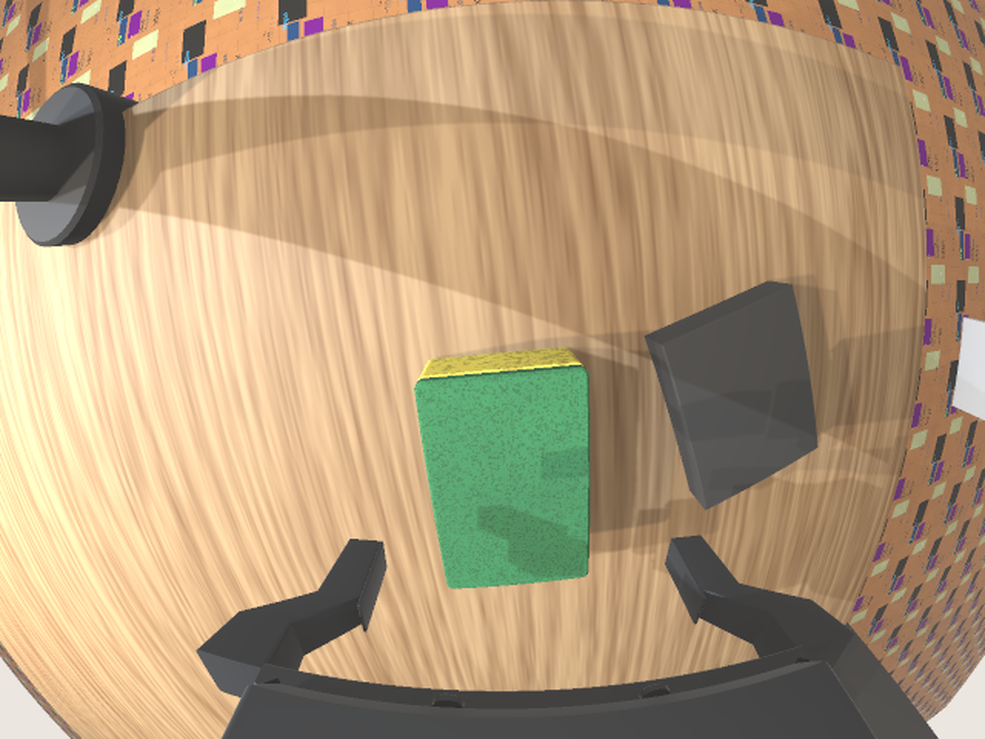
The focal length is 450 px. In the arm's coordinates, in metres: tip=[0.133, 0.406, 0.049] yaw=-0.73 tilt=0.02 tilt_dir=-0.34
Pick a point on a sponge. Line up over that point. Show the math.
Sponge: at (508, 465)
Where the gripper would land: (519, 483)
Error right in the image ≈ -0.004 m
Error up in the image ≈ 0.007 m
Image right, in the arm's axes = (cos(yaw), sin(yaw)) = (cos(-0.73), sin(-0.73)) = (0.745, -0.667)
Image up, in the arm's axes = (-sin(yaw), cos(yaw)) = (0.667, 0.745)
Move = error right × image right + error up × image up = -0.004 × (0.745, -0.667) + 0.007 × (0.667, 0.745) = (0.002, 0.008) m
Target = tip + move = (0.133, 0.406) + (0.002, 0.008) = (0.135, 0.414) m
Length of the move = √(0.002² + 0.008²) = 0.008 m
Lined up to begin with (within 0.02 m)? 0.008 < 0.02, so yes
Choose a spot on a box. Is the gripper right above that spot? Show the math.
Box: at (737, 390)
Where the gripper would land: (519, 483)
Error right in the image ≈ 0.092 m
Error up in the image ≈ 0.029 m
Image right, in the arm's axes = (cos(yaw), sin(yaw)) = (cos(-0.73), sin(-0.73)) = (0.745, -0.667)
Image up, in the arm's axes = (-sin(yaw), cos(yaw)) = (0.667, 0.745)
Move = error right × image right + error up × image up = 0.092 × (0.745, -0.667) + 0.029 × (0.667, 0.745) = (0.088, -0.040) m
Target = tip + move = (0.133, 0.406) + (0.088, -0.040) = (0.221, 0.366) m
Length of the move = √(0.088² + (-0.040)²) = 0.097 m
Lined up (within 0.02 m)? 0.097 ≥ 0.02, so no
